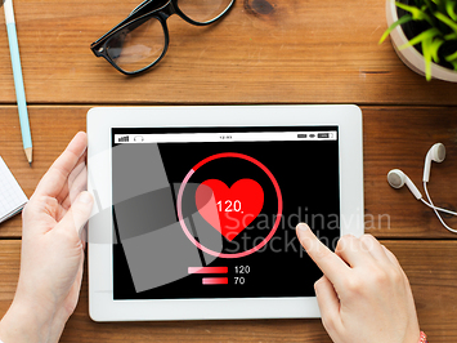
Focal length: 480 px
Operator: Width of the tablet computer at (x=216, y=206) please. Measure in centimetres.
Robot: Approx. 24.3 centimetres
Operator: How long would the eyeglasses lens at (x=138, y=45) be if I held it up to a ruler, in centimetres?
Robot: Approx. 5.3 centimetres
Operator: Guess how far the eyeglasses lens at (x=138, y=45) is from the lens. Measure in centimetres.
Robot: Approx. 42.1 centimetres
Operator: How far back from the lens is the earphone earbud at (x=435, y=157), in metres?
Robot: Approx. 0.412 metres
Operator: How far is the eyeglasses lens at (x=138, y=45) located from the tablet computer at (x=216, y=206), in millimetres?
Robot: Approx. 159 millimetres
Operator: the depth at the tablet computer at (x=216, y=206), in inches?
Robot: Approx. 16.1 inches
